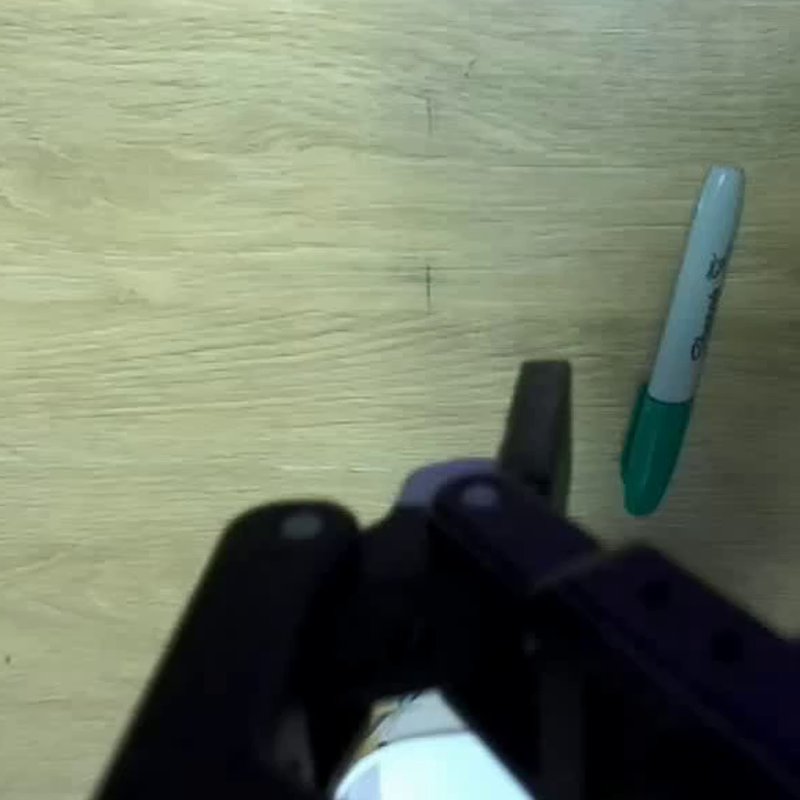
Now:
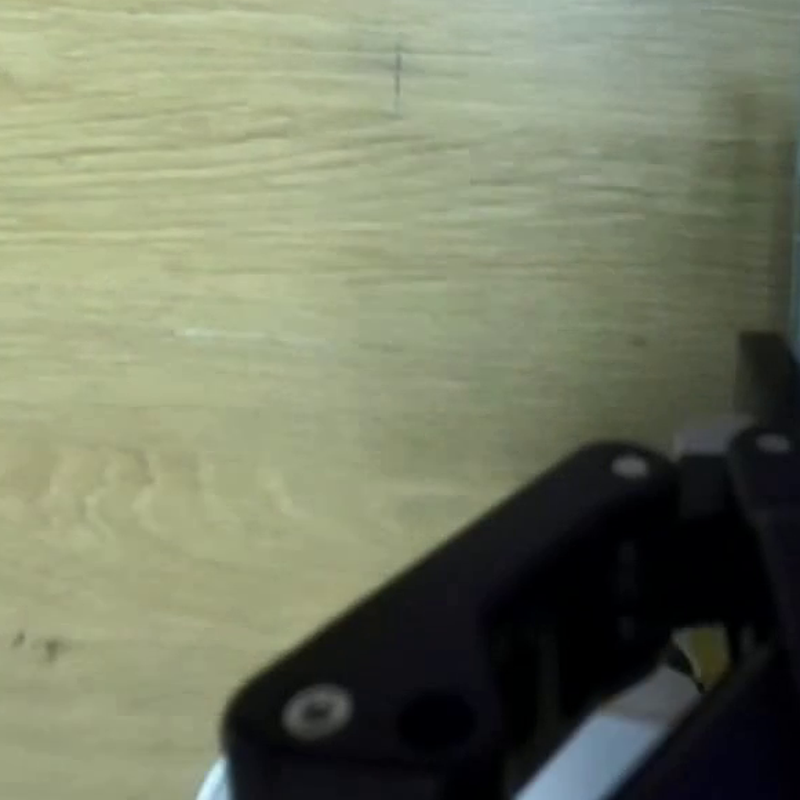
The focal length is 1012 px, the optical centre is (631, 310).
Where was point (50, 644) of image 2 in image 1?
hidden
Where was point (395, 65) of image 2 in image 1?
[425, 278]
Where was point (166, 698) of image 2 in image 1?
hidden
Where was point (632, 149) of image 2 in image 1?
[602, 327]
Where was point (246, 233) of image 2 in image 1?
[324, 398]
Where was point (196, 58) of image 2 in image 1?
[281, 281]
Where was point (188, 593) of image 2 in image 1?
hidden
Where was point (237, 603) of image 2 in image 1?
hidden
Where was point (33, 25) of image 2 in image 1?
[162, 265]
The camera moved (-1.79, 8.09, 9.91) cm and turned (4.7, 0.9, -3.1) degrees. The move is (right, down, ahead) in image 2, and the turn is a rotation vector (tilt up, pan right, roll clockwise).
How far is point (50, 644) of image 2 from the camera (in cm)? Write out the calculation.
Same point in image 1: hidden, so can't triangulate
Estimated depth ~ 31.9 cm
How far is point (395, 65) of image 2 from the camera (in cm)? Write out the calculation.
Same point in image 1: (425, 278)
Lens distortion: small
With the camera's turn undone = (425, 278) rotated by (-4.7, -0.9, 3.1) degrees = (408, 349)
Parallax in y = 349 - 65 = 284 px
Pixels from centre = 349 - 310 = 39 px
Depth = (focal length * move down - pixels from centre * move ahead) / parallax = (1012 * 8.09 - 39 * 9.91) / 284 = (8187.08 - 386.49) / 284 = 7800.59 / 284 = 27.5 cm
